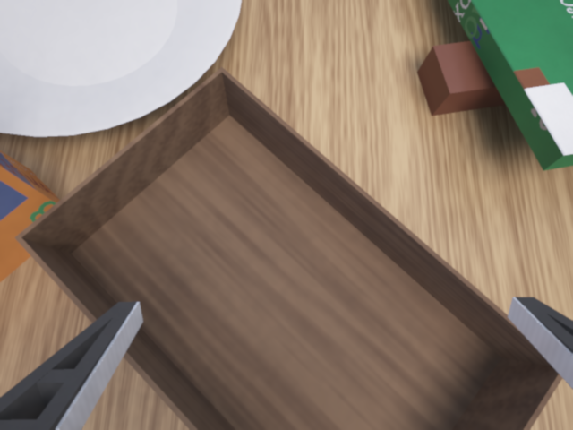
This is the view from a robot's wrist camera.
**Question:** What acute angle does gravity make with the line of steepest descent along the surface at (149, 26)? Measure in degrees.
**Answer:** 90

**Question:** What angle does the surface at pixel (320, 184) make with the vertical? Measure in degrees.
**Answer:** 0

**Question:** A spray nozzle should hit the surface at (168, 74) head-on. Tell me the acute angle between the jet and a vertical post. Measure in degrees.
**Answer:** 27

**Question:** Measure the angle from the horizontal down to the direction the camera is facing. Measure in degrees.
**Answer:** 74

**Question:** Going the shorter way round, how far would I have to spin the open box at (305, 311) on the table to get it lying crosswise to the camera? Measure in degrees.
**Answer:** 43

